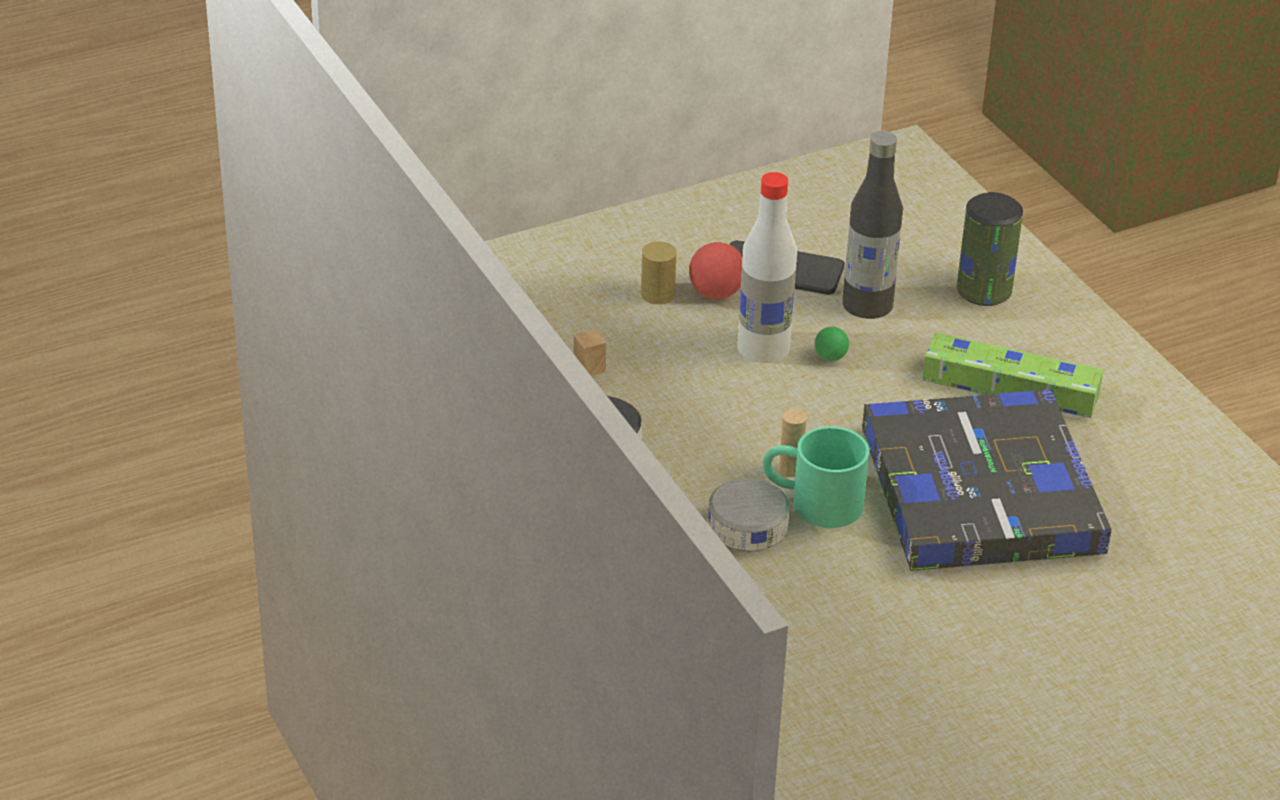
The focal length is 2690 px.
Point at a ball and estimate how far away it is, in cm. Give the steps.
Pixel: (716, 270)
Opposite edges: (716, 242), (716, 298)
Apparent size = 298 - 242 = 56 px
True size ≈ 6.5 cm
Distance = focal length * true size / apparent size = 2690 * 6.5 / 56 = 312.2 cm
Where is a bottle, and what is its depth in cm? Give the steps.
Pixel: (768, 277)
Opposite edges: (742, 265), (795, 269)
Apparent size = sqrt((795 - 742)^2 + (269 - 265)^2) = 53 px
True size ≈ 5.9 cm
Distance = focal length * true size / apparent size = 2690 * 5.9 / 53 = 299.5 cm
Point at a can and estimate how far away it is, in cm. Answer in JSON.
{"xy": [748, 514], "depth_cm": 280.4}
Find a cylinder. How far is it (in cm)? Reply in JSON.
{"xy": [791, 438], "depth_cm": 287.4}
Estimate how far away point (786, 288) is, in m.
3.01
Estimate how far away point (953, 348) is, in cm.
303.4
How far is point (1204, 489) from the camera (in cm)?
290.8
